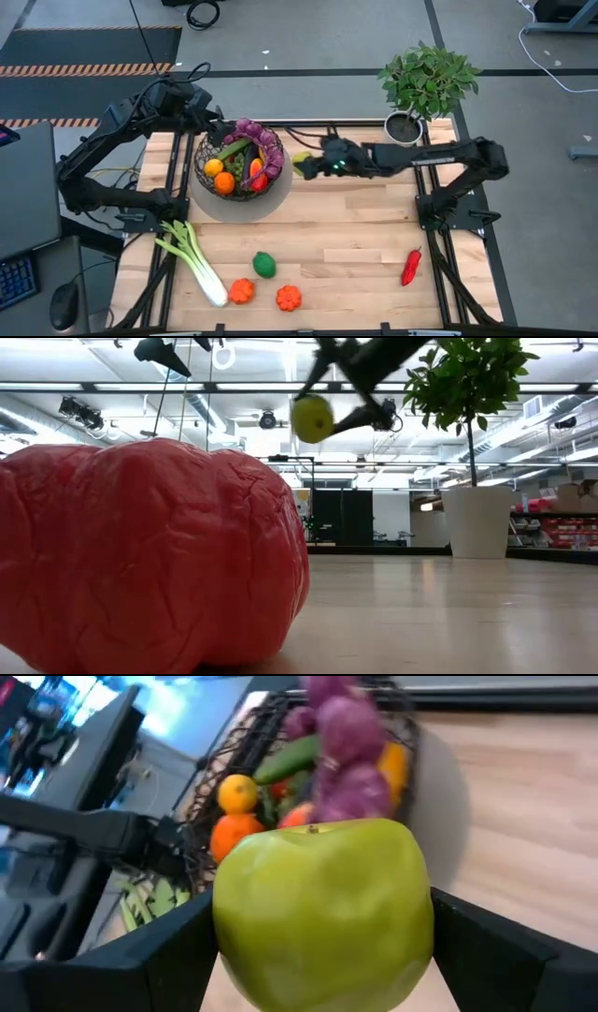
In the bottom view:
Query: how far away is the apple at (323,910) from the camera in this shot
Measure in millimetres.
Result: roughly 77 millimetres
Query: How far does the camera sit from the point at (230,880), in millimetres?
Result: roughly 87 millimetres
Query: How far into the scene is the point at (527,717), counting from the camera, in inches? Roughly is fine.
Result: roughly 12 inches
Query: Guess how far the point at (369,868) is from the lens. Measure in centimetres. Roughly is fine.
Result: roughly 8 centimetres
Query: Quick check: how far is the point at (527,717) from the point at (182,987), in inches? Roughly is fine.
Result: roughly 16 inches
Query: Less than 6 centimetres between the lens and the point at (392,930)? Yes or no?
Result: no
